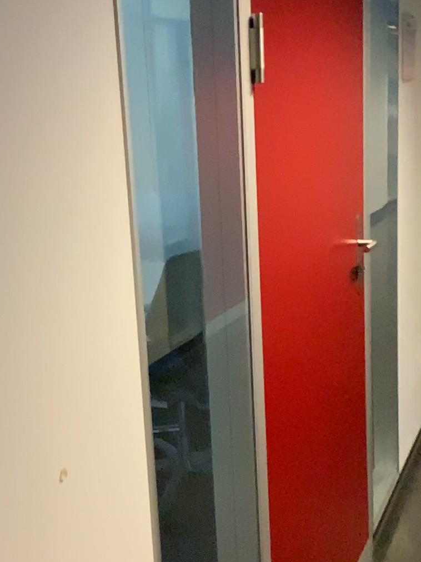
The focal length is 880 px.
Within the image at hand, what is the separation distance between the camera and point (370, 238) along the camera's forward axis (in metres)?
3.08

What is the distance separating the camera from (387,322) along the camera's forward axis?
3.18 meters

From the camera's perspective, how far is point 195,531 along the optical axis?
1.87 m

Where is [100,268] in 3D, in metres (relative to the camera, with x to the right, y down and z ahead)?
(-0.14, -0.02, 1.14)

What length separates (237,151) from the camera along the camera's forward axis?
1657 mm

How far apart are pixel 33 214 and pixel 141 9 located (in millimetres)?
782

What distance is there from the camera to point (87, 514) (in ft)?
3.72

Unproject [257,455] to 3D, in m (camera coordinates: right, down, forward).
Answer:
(0.10, 0.36, 1.81)

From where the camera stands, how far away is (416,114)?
11.1 feet

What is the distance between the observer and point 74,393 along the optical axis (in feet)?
3.59

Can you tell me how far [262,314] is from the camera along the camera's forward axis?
5.85 feet

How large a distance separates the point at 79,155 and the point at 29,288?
0.19 metres

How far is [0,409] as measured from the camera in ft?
3.11

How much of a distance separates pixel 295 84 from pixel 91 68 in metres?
0.91

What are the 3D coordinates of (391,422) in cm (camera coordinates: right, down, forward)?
(67, 52, 327)
